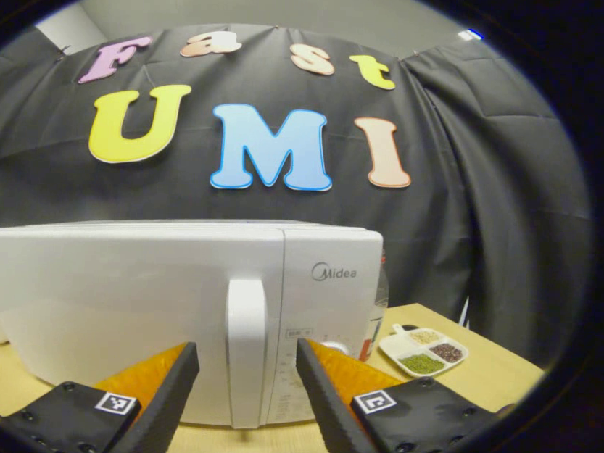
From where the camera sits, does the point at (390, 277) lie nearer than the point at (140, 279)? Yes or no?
no
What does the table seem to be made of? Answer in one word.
Wood
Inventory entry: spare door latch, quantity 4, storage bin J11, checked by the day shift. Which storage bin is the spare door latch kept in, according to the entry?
Bin J11
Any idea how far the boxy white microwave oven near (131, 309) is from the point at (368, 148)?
approx. 32.5 inches
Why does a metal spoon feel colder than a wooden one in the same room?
Metal conducts heat away from your hand faster than wood does.
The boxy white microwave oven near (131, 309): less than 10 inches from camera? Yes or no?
yes
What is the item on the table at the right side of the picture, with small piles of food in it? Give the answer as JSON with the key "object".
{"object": "white divided dish"}
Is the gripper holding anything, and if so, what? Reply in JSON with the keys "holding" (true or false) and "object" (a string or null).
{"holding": false, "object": null}
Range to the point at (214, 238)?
approx. 5.6 inches
